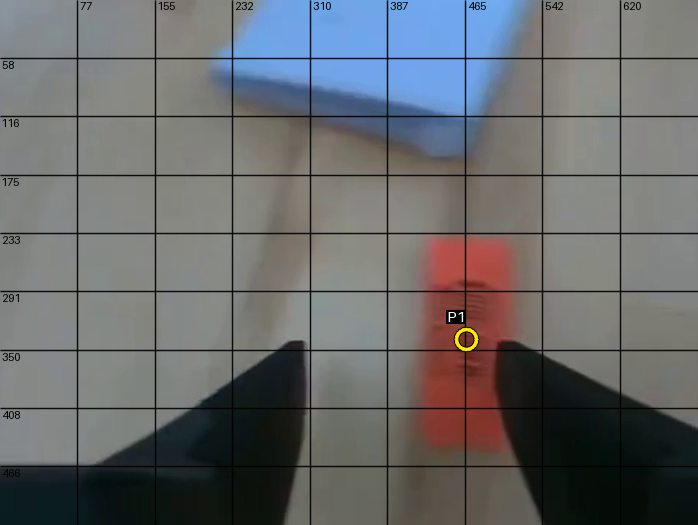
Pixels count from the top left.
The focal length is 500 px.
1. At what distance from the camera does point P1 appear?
12.0 cm
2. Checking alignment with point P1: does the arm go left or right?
right
